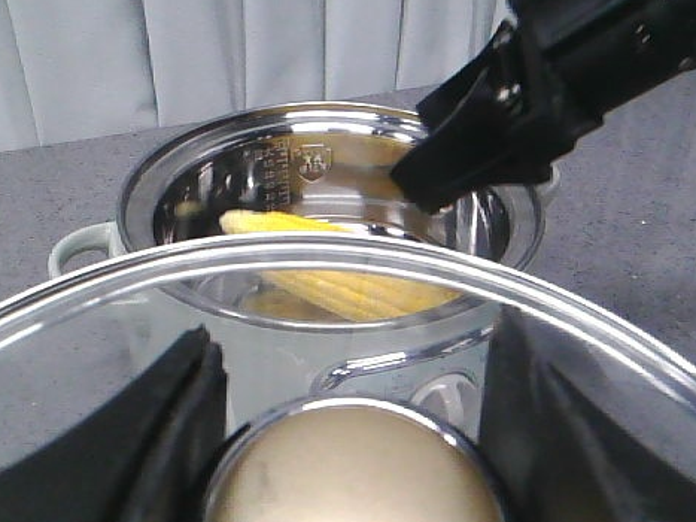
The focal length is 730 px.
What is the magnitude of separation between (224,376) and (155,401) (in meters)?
0.025

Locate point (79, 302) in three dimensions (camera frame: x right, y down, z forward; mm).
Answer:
(-64, 10, 177)

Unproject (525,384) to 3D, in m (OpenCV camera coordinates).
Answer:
(0.027, 0.018, 0.110)

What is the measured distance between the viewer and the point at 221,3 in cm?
72.2

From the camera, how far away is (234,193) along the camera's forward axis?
0.485 m

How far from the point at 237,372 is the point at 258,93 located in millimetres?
611

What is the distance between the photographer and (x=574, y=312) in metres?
0.180

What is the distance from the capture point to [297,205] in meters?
0.518

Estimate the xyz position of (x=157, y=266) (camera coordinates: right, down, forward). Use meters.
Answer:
(-0.047, 0.001, 0.183)

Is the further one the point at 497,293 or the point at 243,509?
the point at 497,293

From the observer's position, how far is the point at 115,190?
0.666m

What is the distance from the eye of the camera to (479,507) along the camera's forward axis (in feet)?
0.314

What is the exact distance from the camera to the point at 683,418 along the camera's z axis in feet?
0.540

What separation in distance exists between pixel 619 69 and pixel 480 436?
219mm

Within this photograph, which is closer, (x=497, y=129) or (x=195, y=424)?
(x=195, y=424)

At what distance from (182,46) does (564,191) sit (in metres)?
0.400

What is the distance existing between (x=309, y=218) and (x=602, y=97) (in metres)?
0.231

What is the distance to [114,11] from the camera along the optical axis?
684 millimetres

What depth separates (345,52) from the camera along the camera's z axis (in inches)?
32.11

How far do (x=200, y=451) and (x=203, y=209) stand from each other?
0.367 metres

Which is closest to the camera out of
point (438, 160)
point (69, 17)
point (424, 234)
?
point (438, 160)

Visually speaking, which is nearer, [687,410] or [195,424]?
[195,424]

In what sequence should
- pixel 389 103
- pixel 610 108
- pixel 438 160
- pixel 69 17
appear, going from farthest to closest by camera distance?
pixel 389 103
pixel 69 17
pixel 438 160
pixel 610 108
